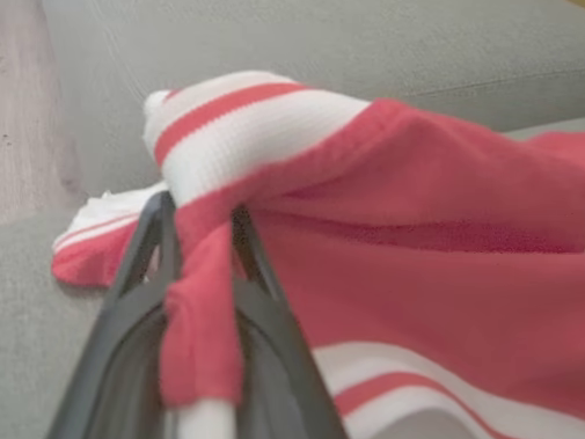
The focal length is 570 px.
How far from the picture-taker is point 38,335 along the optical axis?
20.2cm

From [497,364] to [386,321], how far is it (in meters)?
0.035

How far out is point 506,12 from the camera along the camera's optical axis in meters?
0.589

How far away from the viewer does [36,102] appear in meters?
1.085

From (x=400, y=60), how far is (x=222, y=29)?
0.159 meters

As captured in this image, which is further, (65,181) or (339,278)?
(65,181)

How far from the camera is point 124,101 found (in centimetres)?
46.6

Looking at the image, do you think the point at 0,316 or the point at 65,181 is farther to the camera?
the point at 65,181

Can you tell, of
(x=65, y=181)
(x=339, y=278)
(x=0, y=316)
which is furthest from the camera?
(x=65, y=181)

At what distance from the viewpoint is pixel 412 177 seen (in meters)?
0.132

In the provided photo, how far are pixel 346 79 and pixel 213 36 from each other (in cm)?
12.6

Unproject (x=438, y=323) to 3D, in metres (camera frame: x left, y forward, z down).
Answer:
(-0.034, 0.148, 0.025)

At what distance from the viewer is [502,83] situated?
52.1cm

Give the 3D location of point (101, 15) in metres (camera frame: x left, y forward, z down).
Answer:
(0.210, 0.586, -0.226)

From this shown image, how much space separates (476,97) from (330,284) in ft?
1.379

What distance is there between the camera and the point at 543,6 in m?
0.627

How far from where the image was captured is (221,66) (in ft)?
1.501

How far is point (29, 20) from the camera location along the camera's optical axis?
144.0 centimetres

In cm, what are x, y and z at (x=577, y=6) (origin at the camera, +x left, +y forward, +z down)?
(-31.6, 66.8, -24.0)

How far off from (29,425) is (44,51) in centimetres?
132.0

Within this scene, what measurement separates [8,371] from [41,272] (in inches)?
2.09

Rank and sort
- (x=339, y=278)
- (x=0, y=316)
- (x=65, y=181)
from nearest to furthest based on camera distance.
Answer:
1. (x=339, y=278)
2. (x=0, y=316)
3. (x=65, y=181)
